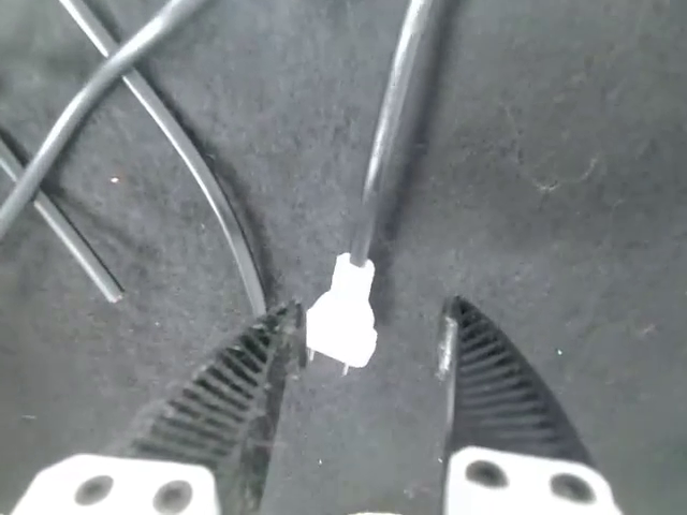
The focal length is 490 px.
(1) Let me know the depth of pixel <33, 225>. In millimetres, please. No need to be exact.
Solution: 149 mm
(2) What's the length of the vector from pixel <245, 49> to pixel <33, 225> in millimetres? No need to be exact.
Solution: 86 mm
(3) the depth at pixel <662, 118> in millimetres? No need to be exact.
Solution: 125 mm
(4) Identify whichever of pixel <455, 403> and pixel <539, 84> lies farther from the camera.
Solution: pixel <539, 84>
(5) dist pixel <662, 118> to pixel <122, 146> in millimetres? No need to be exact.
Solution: 143 mm
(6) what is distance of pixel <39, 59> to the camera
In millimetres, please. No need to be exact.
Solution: 124 mm
